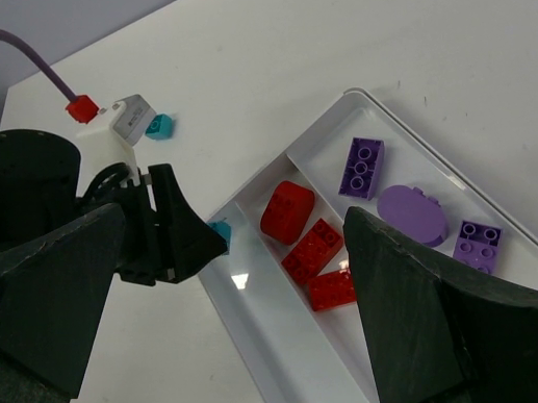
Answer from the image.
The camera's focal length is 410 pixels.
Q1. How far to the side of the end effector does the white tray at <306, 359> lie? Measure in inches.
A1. right 2.5 inches

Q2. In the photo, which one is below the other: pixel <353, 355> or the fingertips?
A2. pixel <353, 355>

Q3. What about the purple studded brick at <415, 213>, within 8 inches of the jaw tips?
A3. no

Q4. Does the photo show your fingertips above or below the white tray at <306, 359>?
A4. above

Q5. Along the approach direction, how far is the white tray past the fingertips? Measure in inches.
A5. 1.1 inches

